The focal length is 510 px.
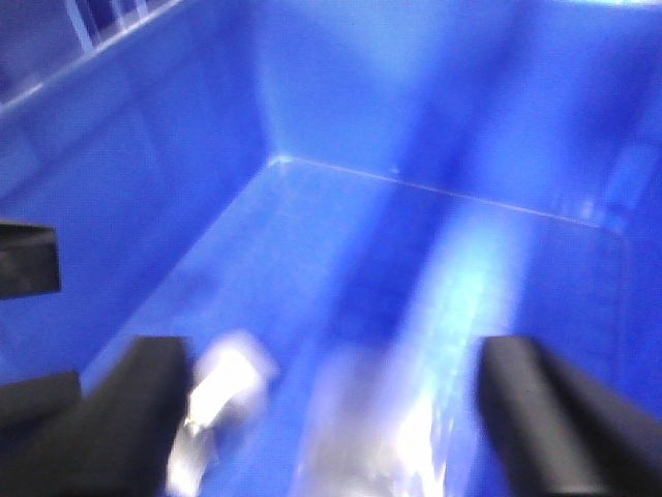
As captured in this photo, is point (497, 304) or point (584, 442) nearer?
point (584, 442)

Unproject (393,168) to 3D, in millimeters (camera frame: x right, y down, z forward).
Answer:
(51, -52, 415)

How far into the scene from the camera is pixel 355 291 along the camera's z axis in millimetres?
351

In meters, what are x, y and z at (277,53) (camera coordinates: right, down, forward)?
(-0.038, -0.130, 0.373)

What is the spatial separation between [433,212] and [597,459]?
0.32 meters

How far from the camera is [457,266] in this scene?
13.92 inches

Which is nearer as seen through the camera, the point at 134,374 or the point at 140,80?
the point at 134,374

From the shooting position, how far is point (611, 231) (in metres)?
0.36

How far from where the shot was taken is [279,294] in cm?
34.3

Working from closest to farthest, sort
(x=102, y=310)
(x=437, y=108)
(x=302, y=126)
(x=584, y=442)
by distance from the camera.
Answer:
(x=584, y=442) < (x=102, y=310) < (x=437, y=108) < (x=302, y=126)

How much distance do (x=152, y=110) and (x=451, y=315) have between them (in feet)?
0.77

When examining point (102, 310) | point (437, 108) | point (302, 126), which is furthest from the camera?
point (302, 126)

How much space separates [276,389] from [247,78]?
0.23m

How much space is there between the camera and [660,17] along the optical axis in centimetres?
27.6

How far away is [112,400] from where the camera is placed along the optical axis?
8.5cm

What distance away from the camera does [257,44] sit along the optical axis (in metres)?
0.37

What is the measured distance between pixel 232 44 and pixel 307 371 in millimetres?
232

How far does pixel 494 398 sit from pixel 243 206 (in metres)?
0.35

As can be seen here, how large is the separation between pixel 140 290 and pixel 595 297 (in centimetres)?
29.9

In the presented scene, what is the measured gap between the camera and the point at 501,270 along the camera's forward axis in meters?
0.35

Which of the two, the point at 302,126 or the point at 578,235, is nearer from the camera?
the point at 578,235

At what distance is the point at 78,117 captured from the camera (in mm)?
285

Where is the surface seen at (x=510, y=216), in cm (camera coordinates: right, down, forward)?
(13.2, -1.1, 37.7)
